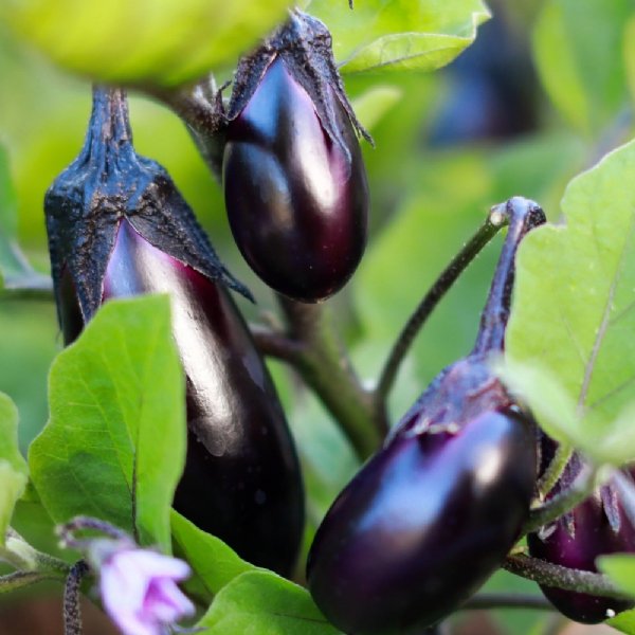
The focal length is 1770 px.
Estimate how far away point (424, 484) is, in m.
0.461
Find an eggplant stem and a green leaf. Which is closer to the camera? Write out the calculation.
Eggplant stem: at (435, 300), depth ≈ 57.6 cm
Green leaf: at (115, 423), depth ≈ 49.7 cm
Comparison: 49.7 < 57.6
Answer: green leaf
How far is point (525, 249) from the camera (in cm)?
48.0
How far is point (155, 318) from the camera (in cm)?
46.1
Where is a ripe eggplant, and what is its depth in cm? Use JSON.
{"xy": [211, 333], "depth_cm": 52.9}
